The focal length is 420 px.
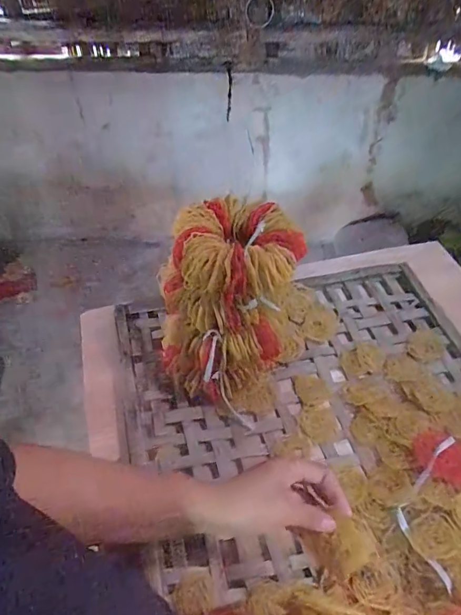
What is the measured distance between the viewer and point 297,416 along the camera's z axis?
664 mm

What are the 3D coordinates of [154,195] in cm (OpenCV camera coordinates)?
(-30.3, -44.6, 167.2)

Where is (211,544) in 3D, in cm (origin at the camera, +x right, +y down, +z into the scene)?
(-2.5, 30.6, 54.2)

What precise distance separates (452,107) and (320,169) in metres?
0.452

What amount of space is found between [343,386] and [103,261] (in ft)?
4.686

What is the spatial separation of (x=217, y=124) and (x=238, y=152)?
0.143m

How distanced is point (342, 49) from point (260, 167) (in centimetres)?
45.7

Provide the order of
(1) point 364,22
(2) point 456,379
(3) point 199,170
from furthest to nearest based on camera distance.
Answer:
(3) point 199,170 > (1) point 364,22 > (2) point 456,379

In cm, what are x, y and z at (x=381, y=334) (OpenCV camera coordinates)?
(27.4, 4.9, 75.9)

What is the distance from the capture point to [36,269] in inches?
73.27

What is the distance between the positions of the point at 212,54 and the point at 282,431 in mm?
1287

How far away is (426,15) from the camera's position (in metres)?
1.181

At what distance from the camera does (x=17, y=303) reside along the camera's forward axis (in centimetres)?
167.4

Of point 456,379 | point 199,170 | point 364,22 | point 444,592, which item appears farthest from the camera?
point 199,170

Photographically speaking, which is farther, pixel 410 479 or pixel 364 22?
pixel 364 22

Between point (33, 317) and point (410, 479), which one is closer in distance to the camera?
point (410, 479)

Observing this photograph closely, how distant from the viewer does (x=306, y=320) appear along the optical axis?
0.762m

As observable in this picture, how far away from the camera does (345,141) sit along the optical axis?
56.36 inches

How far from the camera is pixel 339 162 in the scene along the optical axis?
1.491 metres

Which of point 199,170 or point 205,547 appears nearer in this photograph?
point 205,547

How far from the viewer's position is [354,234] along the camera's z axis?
1.721m

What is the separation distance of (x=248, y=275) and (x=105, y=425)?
0.337m

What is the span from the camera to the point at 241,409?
659mm
